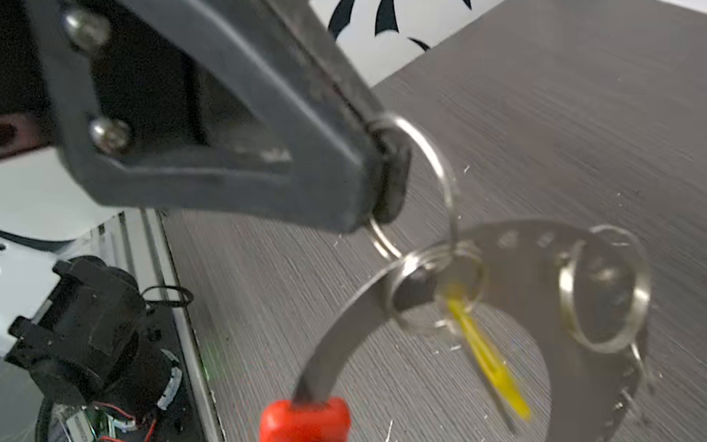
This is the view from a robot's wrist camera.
Which is at a greater distance from the camera, the point at (158, 427) or the point at (46, 135)?
the point at (158, 427)
What distance is the point at (69, 379) from the camera at in cm?
39.1 cm
How far off is the point at (348, 206) from the point at (46, 135) in cm?
9.2 cm
Does the gap between the lens and the point at (694, 6) exceed 100 cm? Return a boolean.
false
Is it the point at (35, 339) or the point at (348, 206) that's closer to the camera?
the point at (348, 206)
depth of the point at (134, 130)
[cm]
11.1 cm
What's the distance between the point at (35, 339) and the point at (694, 6) in cm?
80.8 cm
